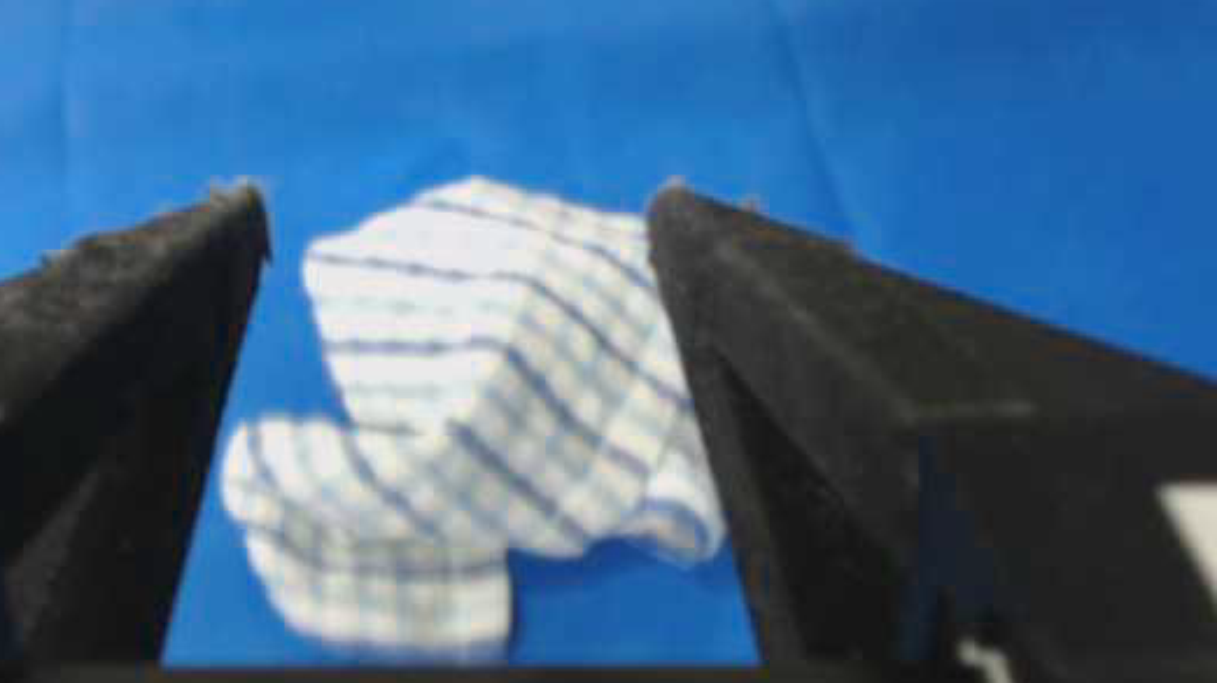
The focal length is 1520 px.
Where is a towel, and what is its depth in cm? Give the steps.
Location: (500, 348)
Endpoints: (390, 210), (508, 633)
Span in the image = sqrt((508 - 390)**2 + (633 - 210)**2) = 439 px
Actual span ~ 13.6 cm
Distance from the camera = focal length * actual span / span in the image = 1520 * 13.6 / 439 = 47.1 cm
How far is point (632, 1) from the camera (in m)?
0.638
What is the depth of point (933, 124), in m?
0.585
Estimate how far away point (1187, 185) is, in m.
0.562
